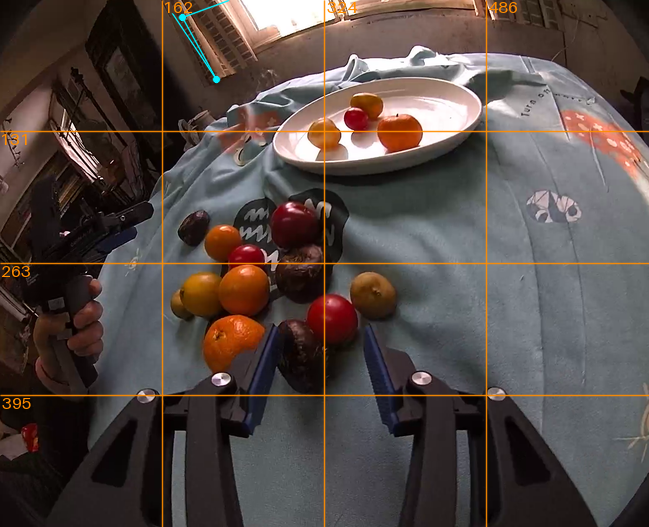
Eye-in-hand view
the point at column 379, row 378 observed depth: 0.087 m
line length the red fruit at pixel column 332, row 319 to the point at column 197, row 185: 0.316 m
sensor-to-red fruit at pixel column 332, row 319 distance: 0.139 m
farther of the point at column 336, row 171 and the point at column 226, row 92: The point at column 226, row 92
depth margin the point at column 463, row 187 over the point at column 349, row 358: 0.037 m
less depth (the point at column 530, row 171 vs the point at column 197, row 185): The point at column 530, row 171
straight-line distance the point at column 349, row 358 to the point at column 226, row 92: 1.569 m
